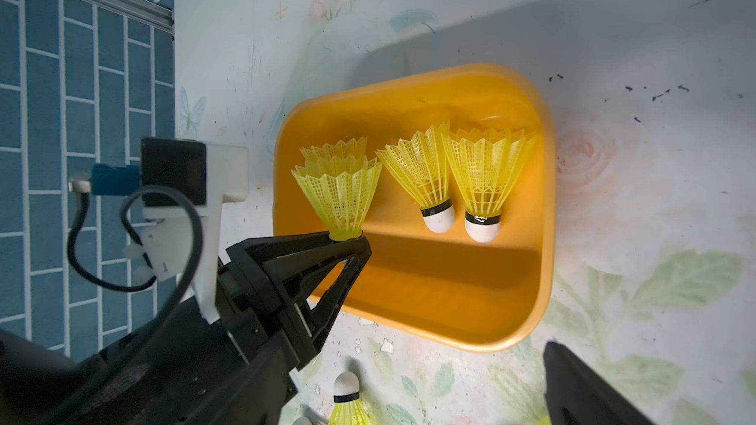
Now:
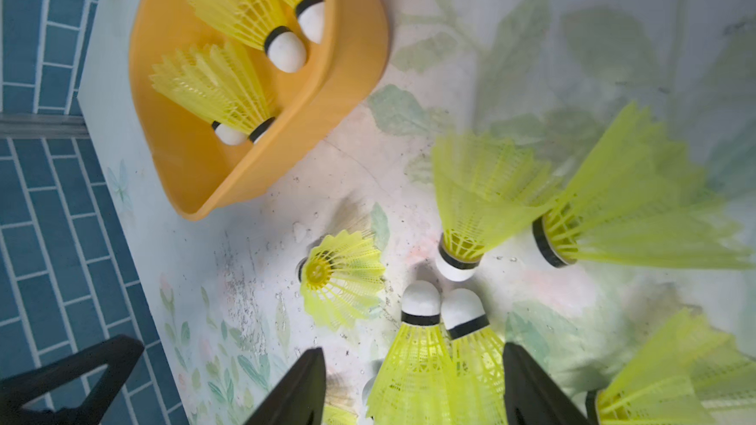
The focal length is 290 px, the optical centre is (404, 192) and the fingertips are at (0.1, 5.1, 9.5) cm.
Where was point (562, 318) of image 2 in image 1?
out of view
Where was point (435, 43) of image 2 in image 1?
[570, 315]
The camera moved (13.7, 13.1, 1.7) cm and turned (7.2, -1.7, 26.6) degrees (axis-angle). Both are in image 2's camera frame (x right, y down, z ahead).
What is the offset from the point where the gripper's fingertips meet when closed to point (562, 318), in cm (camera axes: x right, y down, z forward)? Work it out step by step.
Same point in image 1: out of view, so can't triangulate
Depth: about 16.5 cm
Right of the camera: about 9.0 cm
Down from the camera: about 6.6 cm
From the fingertips = (right, down, depth) - fingertips = (9.0, 6.6, 16.5) - (0.1, 5.1, 9.5) = (8.9, 1.5, 7.0) cm
Would closing now pinch that exact spot? no
